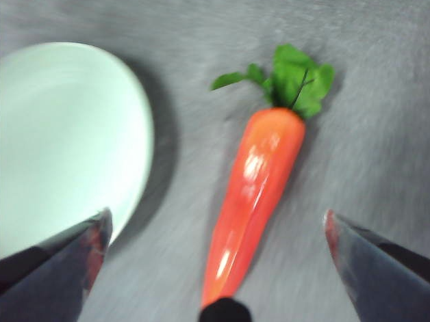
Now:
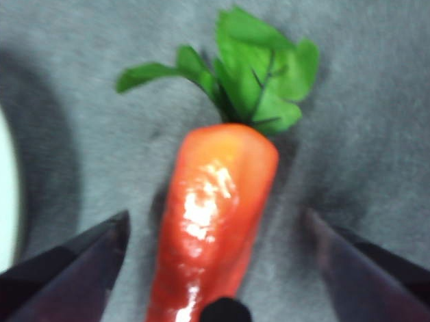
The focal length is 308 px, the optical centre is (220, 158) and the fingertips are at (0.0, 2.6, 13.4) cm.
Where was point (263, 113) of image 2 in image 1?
[298, 105]
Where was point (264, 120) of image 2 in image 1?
[299, 109]
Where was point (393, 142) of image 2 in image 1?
[380, 132]
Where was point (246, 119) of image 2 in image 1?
[288, 107]
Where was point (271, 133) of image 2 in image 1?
[302, 117]
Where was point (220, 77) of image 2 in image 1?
[274, 83]
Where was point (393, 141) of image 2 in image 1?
[380, 131]
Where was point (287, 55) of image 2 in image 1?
[314, 71]
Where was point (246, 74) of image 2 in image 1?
[290, 82]
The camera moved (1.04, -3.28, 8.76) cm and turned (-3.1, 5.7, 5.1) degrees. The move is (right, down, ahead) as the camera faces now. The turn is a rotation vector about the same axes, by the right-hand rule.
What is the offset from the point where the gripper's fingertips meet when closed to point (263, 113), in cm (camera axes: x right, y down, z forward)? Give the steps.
In image 1: (298, 105)
Lens distortion: small
With the camera's turn undone = (298, 105) rotated by (3.1, -5.7, -5.1) degrees = (261, 84)
Parallax in y = 84 − 113 = -29 px
Pixels from centre = 84 − 158 = -74 px
Depth = (focal length × move down − pixels from centre × move ahead) / parallax = (308 × (-3.28) − (-74) × 8.76) / (-29) = (-1010.24 − (-648.24)) / (-29) = -362 / (-29) = 12.5 cm
Right of the camera = (x − centre x) × depth / focal length = (263 − 220) × 12.5 / 308 = 1.7 cm
Down from the camera = (y − centre y) × depth / focal length = (113 − 158) × 12.5 / 308 = -1.8 cm
Offset = (right, down, depth) − fingertips = (1.7, -1.8, 12.5) − (0.0, 2.6, 13.4) = (1.7, -4.4, -0.9) cm
Is that point where the fingertips would close? no
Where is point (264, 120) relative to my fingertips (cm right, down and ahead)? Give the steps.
In image 1: (299, 109)
Lens distortion: small
With the camera's turn undone = (299, 109) rotated by (3.1, -5.7, -5.1) degrees = (262, 87)
Parallax in y = 87 − 120 = -33 px
Pixels from centre = 87 − 158 = -71 px
Depth = (focal length × move down − pixels from centre × move ahead) / parallax = (308 × (-3.28) − (-71) × 8.76) / (-33) = (-1010.24 − (-621.96)) / (-33) = -388.28 / (-33) = 11.8 cm
Right of the camera = (x − centre x) × depth / focal length = (264 − 220) × 11.8 / 308 = 1.7 cm
Down from the camera = (y − centre y) × depth / focal length = (120 − 158) × 11.8 / 308 = -1.5 cm
Offset = (right, down, depth) − fingertips = (1.7, -1.5, 11.8) − (0.0, 2.6, 13.4) = (1.7, -4.1, -1.6) cm
Is that point where the fingertips would close? no
